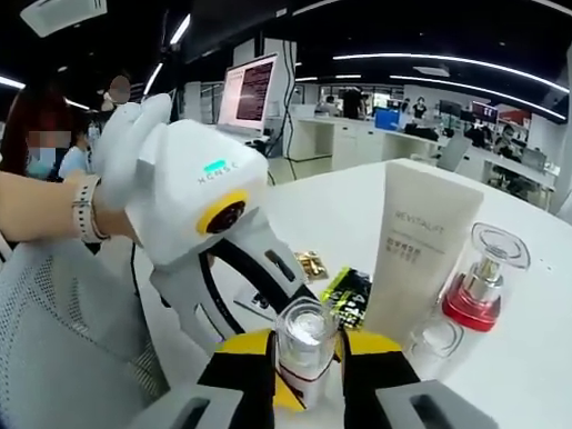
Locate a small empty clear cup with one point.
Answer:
[433,345]

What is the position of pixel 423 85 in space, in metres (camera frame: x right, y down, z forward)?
(3.057, -3.067, 4.129)

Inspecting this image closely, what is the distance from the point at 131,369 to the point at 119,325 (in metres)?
0.073

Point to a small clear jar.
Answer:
(302,343)

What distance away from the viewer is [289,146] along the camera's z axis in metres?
3.544

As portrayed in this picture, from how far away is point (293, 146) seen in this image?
3608mm

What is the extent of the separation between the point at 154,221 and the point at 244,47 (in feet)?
15.054

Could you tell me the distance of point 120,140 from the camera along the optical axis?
77mm

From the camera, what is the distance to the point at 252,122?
0.619 metres

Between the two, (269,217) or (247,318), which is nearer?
(247,318)

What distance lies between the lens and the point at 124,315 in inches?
9.53

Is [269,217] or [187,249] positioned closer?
[187,249]

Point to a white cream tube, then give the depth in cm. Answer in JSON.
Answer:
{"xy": [418, 249], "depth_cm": 11.7}

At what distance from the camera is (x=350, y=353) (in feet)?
0.256

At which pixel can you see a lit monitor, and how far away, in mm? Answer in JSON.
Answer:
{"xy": [250, 95], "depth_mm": 622}

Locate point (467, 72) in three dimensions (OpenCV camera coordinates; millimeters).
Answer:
(3665, -3109, 3150)

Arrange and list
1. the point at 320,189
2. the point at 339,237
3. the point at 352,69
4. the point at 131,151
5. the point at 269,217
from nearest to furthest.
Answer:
the point at 131,151
the point at 339,237
the point at 269,217
the point at 320,189
the point at 352,69

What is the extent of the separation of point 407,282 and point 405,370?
0.074m

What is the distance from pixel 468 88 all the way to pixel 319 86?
3.393m

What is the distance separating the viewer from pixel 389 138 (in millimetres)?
2393

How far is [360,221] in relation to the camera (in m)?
0.452

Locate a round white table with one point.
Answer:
(558, 338)
